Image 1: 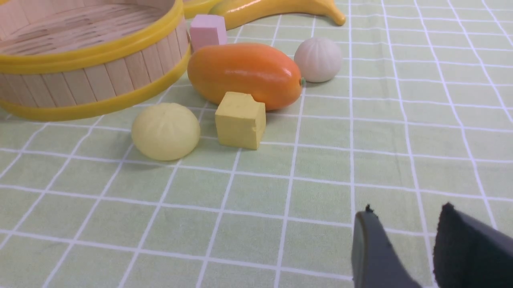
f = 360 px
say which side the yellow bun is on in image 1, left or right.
left
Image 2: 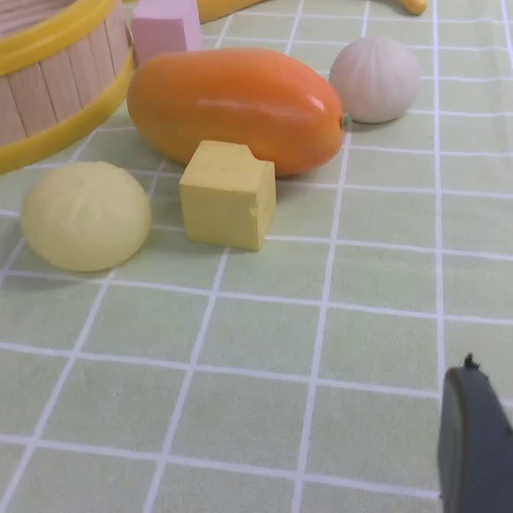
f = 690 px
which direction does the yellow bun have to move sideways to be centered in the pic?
right
